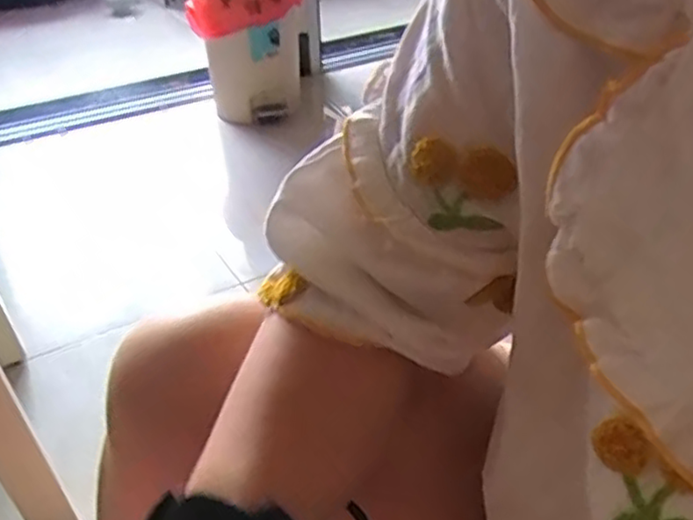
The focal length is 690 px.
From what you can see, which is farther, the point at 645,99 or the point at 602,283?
the point at 602,283

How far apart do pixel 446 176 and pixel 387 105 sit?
0.164 ft

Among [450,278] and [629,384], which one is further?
[450,278]

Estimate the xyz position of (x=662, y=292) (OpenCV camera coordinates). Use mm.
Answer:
(98, 10, 217)

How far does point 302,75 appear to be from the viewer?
1.616m

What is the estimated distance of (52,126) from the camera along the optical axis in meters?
1.623

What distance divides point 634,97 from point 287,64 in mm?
1369

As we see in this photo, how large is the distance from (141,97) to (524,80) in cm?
152.9

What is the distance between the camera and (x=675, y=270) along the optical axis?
21.2 cm

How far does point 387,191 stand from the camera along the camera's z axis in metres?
0.301

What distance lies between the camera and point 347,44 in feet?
5.985

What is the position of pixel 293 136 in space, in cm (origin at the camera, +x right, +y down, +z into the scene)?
(-12.3, -28.8, 159.9)

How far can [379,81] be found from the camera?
332mm

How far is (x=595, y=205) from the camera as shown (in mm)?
223

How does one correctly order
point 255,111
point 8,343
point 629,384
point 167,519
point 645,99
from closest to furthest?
point 645,99 → point 629,384 → point 167,519 → point 8,343 → point 255,111

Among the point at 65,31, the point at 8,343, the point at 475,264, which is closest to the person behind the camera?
the point at 475,264

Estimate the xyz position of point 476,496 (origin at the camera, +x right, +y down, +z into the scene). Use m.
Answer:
(0.068, 0.125, 0.368)

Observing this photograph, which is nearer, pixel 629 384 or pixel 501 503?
pixel 629 384

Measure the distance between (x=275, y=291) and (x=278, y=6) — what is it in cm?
117.4

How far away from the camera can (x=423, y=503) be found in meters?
0.345

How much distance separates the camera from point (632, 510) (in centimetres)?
23.9

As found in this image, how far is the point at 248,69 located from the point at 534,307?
1356 millimetres

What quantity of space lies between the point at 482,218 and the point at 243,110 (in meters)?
1.354
